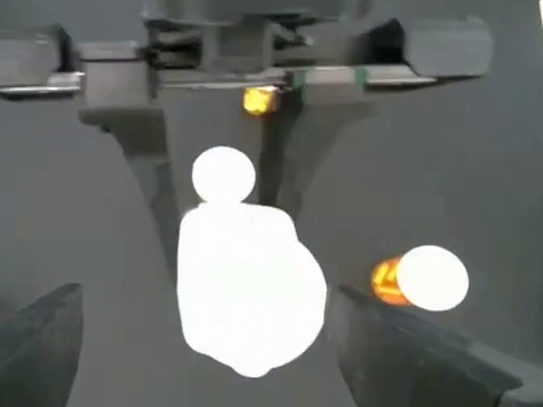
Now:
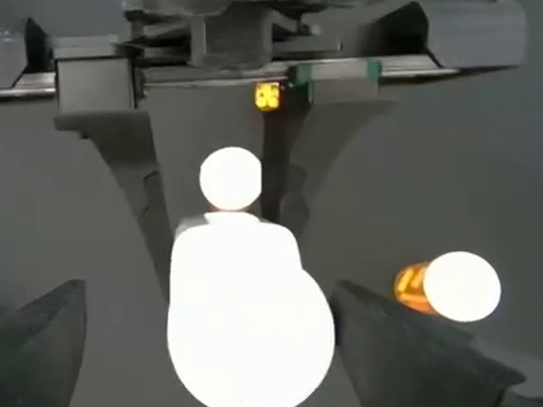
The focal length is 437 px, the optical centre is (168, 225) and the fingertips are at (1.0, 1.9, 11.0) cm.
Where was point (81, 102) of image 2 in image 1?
[104, 99]
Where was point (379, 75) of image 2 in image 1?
[365, 82]
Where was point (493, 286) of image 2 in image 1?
[462, 279]
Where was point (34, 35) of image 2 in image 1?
[63, 38]
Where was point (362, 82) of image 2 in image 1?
[350, 87]
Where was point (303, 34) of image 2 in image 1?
[298, 43]
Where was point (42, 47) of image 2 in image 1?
[68, 50]
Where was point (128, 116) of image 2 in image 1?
[147, 111]
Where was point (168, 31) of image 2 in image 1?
[185, 38]
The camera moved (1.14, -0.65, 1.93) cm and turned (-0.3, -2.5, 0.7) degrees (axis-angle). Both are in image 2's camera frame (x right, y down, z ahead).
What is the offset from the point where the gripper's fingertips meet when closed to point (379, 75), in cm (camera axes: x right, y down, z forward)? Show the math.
In image 1: (365, 82)
Lens distortion: small
Without the rotation = (365, 82) rotated by (0.3, 2.5, -0.7) degrees = (387, 74)
Shift in x = 387 - 379 = 8 px, too small to triangulate
Depth by eye ≈ 13.0 cm
Right of the camera = (x - centre x) * depth / focal length = (379 - 168) * 13.0 / 437 = 6.3 cm
Down from the camera = (y - centre y) * depth / focal length = (75 - 225) * 13.0 / 437 = -4.5 cm
From the fingertips = (right, down, depth) - fingertips = (6.3, -4.5, 13.0) - (1.0, 1.9, 11.0) = (5.3, -6.4, 2.0) cm
Between the fingers? no
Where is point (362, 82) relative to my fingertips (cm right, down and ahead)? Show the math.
In image 1: (350, 87)
Lens distortion: small
Without the rotation = (350, 87) rotated by (0.3, 2.5, -0.7) degrees = (371, 79)
Shift in x = 371 - 362 = 9 px, too small to triangulate
Depth by eye ≈ 12.8 cm
Right of the camera = (x - centre x) * depth / focal length = (362 - 168) * 12.8 / 437 = 5.7 cm
Down from the camera = (y - centre y) * depth / focal length = (82 - 225) * 12.8 / 437 = -4.2 cm
From the fingertips = (right, down, depth) - fingertips = (5.7, -4.2, 12.8) - (1.0, 1.9, 11.0) = (4.7, -6.1, 1.8) cm
Between the fingers? no
